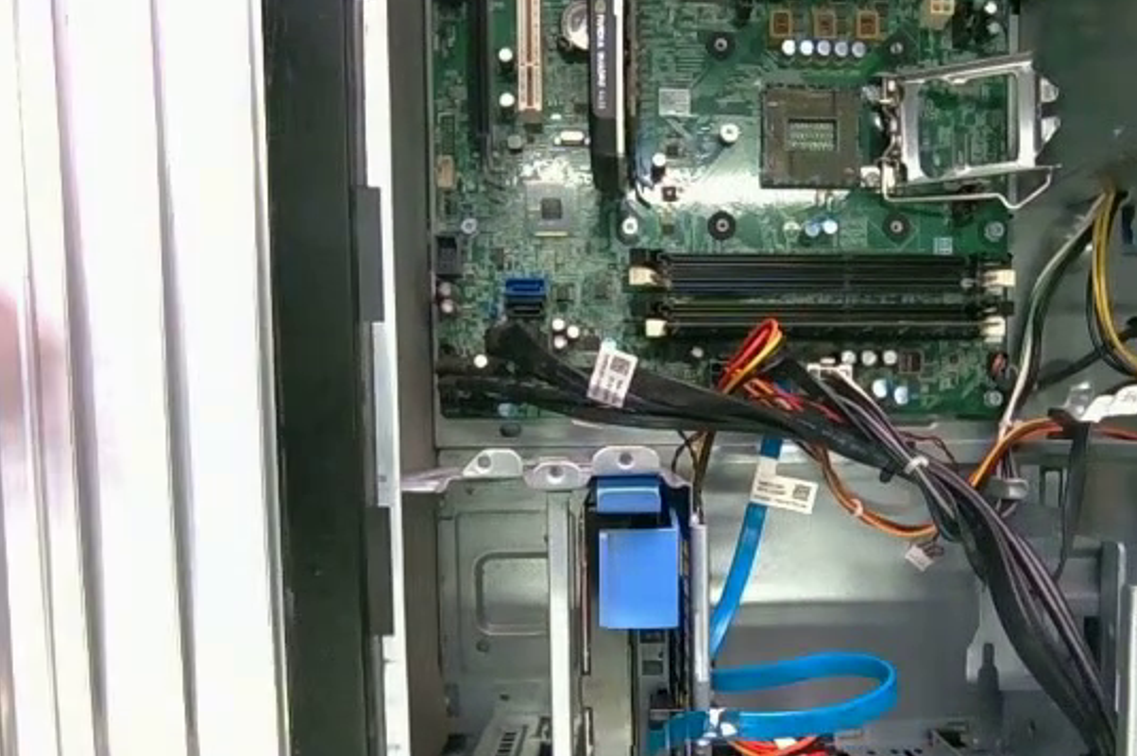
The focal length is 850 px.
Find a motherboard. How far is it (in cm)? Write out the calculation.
Pixel: (668, 170)
Opposite edges: (434, 191), (982, 191)
Size in the image = 982 - 434 = 548 px
True size ≈ 22.8 cm
Depth = focal length · true size / size in the image = 850 · 22.8 / 548 = 35.4 cm
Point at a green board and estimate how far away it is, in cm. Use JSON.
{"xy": [521, 209], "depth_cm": 34.8}
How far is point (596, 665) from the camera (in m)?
0.23
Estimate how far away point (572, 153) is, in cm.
34.8
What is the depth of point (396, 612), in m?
0.21
